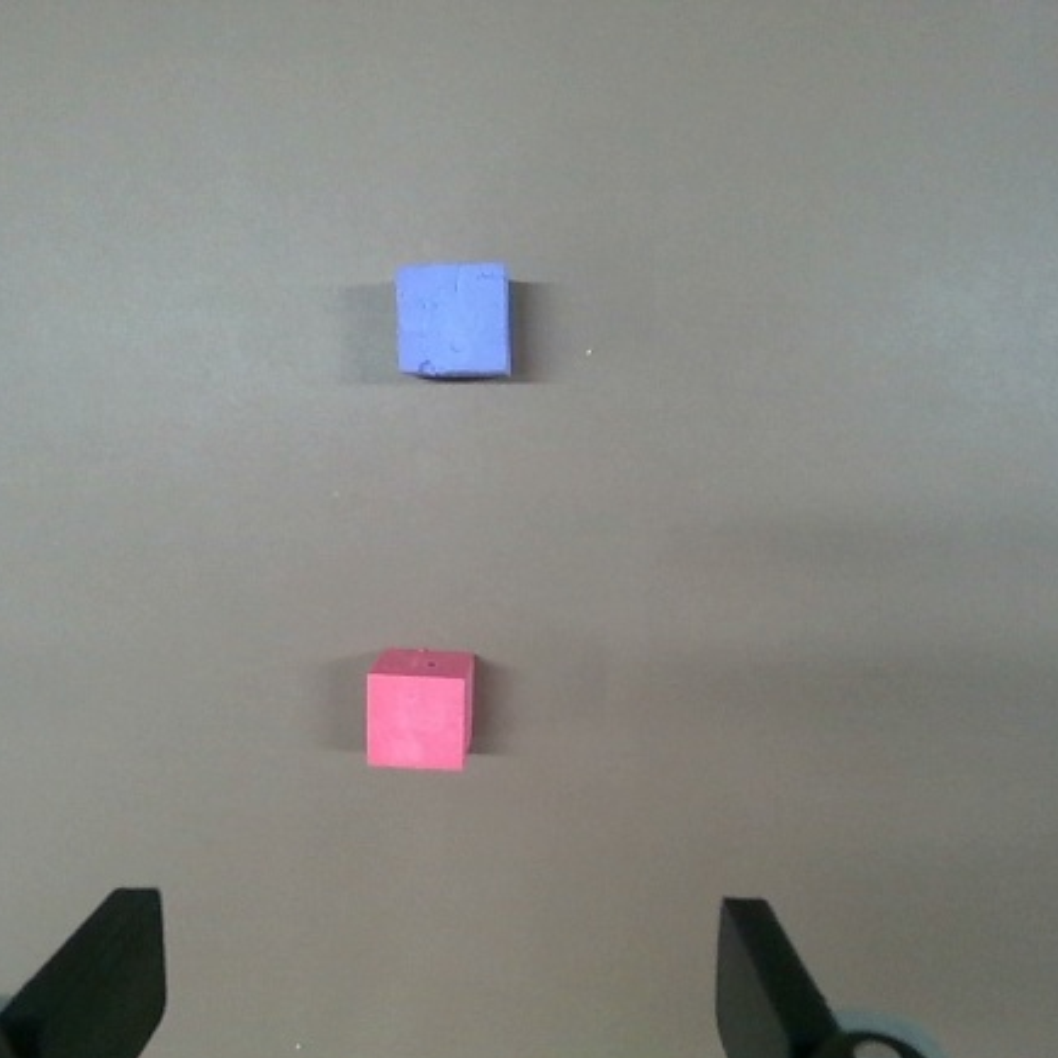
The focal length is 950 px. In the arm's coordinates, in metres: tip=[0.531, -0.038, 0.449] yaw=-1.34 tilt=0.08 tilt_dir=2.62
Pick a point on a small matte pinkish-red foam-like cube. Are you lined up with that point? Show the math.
Small matte pinkish-red foam-like cube: pixel (421, 687)
Where the gripper would land: (523, 588)
Error right in the image ~ -0.060 m
Error up in the image ~ -0.052 m
Image right, in the arm's axes = (cos(yaw), sin(yaw)) = (cos(-1.34), sin(-1.34)) = (0.229, -0.973)
Image up, in the arm's axes = (-sin(yaw), cos(yaw)) = (0.973, 0.229)
Move = error right * image right + error up * image up = -0.060 * (0.229, -0.973) + (-0.052) * (0.973, 0.229) = (-0.064, 0.046) m
Goal = tip + move = (0.531, -0.038) + (-0.064, 0.046) = (0.467, 0.008) m
Length of the move = sqrt((-0.064)**2 + 0.046**2) = 0.079 m
Lined up (within 0.02 m)? 0.079 >= 0.02, so no
